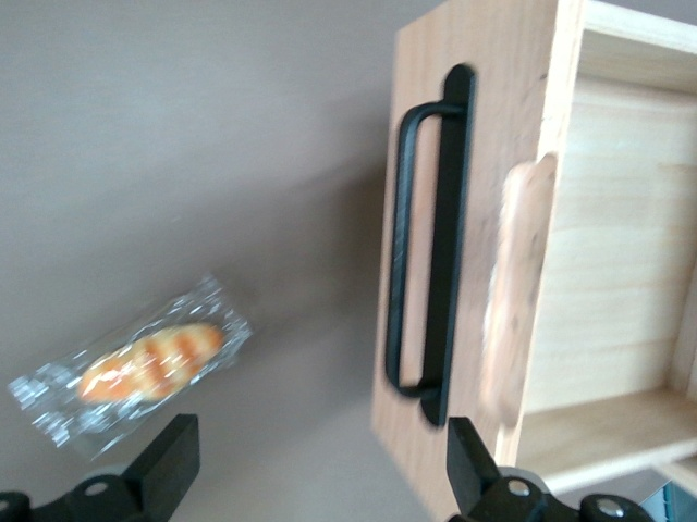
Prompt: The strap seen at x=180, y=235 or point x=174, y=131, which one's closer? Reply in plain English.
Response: I can't answer that: there isn't a strap in the photo.

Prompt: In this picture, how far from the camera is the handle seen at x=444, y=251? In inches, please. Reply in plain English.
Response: I'd say 9.1 inches.

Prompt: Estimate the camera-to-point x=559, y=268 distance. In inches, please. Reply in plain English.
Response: Roughly 13.5 inches.

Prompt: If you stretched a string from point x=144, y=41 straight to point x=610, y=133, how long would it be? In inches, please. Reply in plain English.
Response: About 15.1 inches apart.

